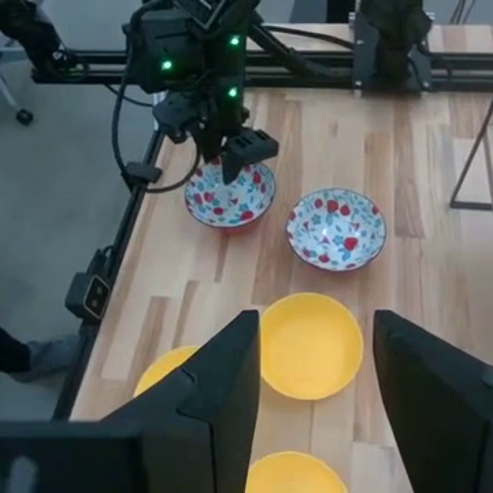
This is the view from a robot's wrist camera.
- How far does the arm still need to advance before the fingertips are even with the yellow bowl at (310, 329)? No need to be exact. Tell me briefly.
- 0.37 meters.
